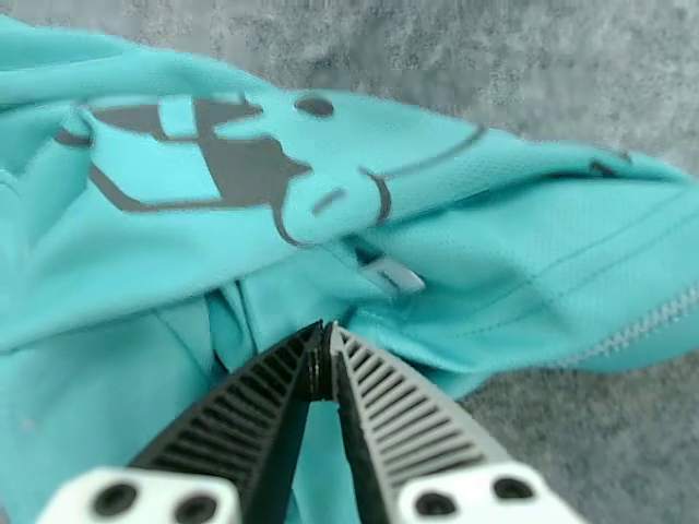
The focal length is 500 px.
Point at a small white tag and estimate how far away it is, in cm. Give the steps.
Pixel: (389, 273)
Edge pixels: (371, 262), (418, 292)
Apparent size = √((418 - 371)² + (292 - 262)²) = 56 px
Physical size ≈ 1.5 cm
Depth = focal length × physical size / apparent size = 500 × 1.5 / 56 = 13.4 cm
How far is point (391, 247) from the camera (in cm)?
13.0
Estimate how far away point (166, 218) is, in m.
0.126
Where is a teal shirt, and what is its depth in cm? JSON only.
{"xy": [161, 228], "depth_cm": 12.5}
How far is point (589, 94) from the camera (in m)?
0.150
